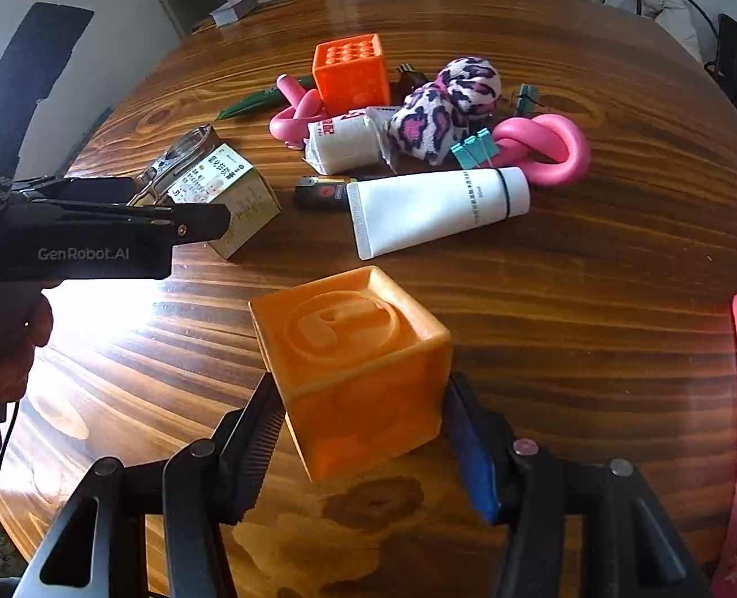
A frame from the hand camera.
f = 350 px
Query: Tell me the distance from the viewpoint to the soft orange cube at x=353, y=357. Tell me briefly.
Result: Around 11 cm.
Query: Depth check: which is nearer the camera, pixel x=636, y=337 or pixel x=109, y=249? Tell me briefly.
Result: Pixel x=109, y=249 is closer to the camera.
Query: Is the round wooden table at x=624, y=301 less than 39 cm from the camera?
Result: yes
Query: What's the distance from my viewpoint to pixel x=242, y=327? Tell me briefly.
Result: Its depth is about 19 cm.
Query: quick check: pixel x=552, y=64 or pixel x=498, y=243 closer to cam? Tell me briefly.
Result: Pixel x=498, y=243 is nearer.
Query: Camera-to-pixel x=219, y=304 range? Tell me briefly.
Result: About 20 cm from the camera.
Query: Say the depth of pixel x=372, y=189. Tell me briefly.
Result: Depth: 19 cm.
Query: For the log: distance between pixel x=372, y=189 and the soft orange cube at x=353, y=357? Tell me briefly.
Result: Roughly 11 cm.
